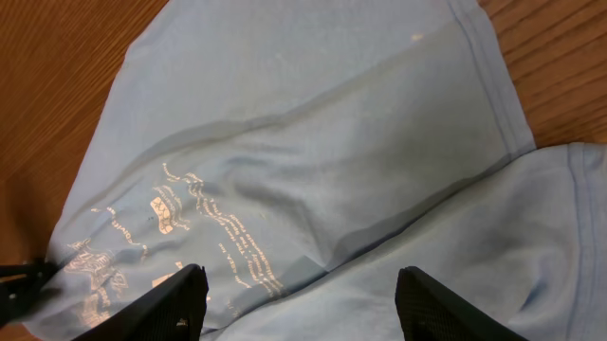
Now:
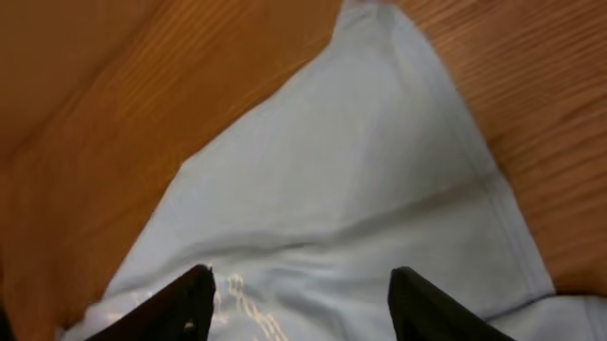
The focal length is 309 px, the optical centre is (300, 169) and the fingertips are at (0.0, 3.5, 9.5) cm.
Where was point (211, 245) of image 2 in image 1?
[166, 147]
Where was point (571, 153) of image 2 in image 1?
out of view
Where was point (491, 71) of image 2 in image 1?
out of view
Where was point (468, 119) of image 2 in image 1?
out of view
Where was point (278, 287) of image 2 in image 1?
[238, 180]
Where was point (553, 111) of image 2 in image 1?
out of view
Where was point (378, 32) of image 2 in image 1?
out of view
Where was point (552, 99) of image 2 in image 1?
out of view
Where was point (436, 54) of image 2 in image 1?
out of view
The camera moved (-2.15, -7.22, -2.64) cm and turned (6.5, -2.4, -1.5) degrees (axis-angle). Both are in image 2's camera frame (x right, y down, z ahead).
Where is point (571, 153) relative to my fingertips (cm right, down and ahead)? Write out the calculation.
Same point in image 1: out of view, so can't triangulate
Estimated depth ≈ 19.4 cm
Right of the camera ≈ 17.2 cm
Down from the camera ≈ -1.0 cm
From the fingertips = (right, down, depth) - fingertips = (17.2, -1.0, 19.4) - (0.0, 3.5, 9.5) = (17.2, -4.5, 9.9) cm
Between the fingers? no
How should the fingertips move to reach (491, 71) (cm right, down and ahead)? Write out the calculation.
Same point in image 1: out of view, so can't triangulate
Estimated depth ≈ 20.6 cm
Right of the camera ≈ 12.9 cm
Down from the camera ≈ -6.6 cm
From the fingertips = (right, down, depth) - fingertips = (12.9, -6.6, 20.6) - (0.0, 3.5, 9.5) = (12.9, -10.1, 11.1) cm
Between the fingers? no
